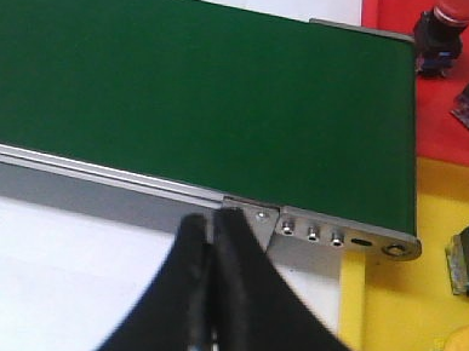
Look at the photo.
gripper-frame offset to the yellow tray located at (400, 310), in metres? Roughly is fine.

Right: 0.12 metres; down: 0.19 metres; forward: 0.21 metres.

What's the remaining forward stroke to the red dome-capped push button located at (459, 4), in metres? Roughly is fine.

About 0.34 metres.

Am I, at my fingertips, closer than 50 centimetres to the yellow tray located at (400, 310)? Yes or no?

Yes.

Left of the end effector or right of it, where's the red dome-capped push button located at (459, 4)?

Right.

